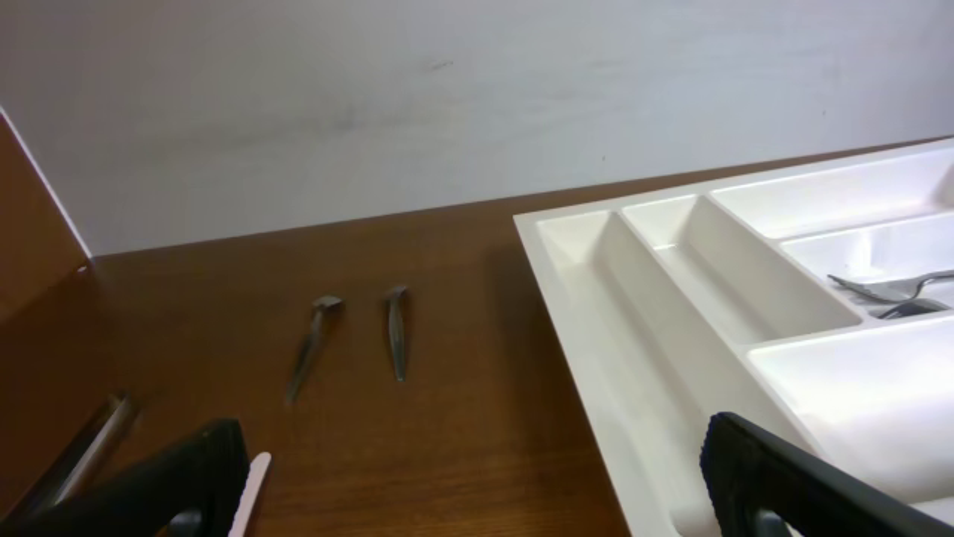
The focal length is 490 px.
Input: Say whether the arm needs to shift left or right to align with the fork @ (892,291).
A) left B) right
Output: B)
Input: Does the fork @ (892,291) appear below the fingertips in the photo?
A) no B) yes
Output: A)
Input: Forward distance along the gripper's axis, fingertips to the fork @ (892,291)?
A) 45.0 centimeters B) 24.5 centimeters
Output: B)
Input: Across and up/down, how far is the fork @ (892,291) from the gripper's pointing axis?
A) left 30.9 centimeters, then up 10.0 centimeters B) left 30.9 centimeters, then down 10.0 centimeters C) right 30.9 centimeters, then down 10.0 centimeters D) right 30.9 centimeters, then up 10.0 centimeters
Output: C)
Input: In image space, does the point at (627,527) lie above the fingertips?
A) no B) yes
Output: A)
